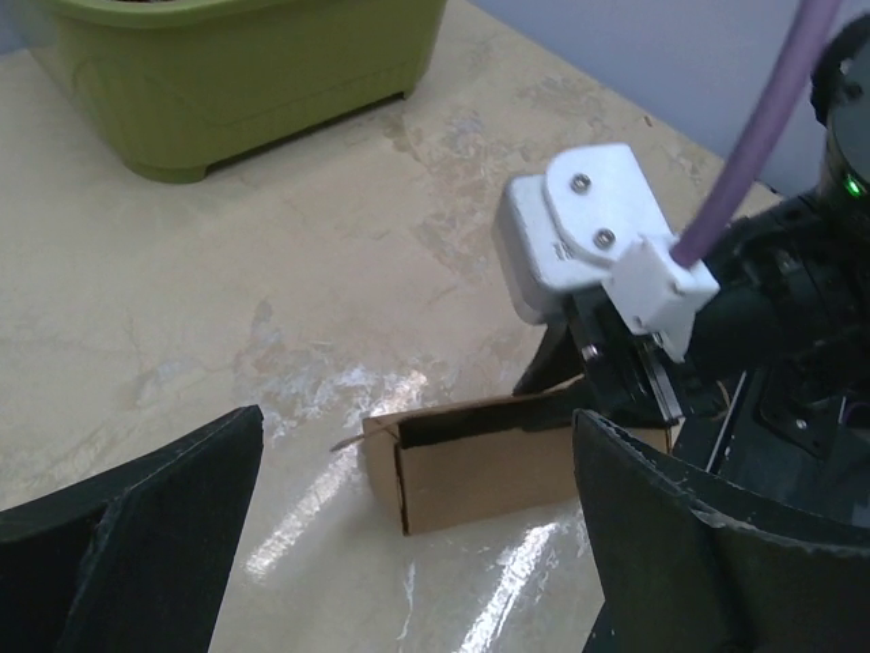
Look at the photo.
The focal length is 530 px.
- viewer distance to the plain brown cardboard paper box near column 449, row 465: 29.2 centimeters
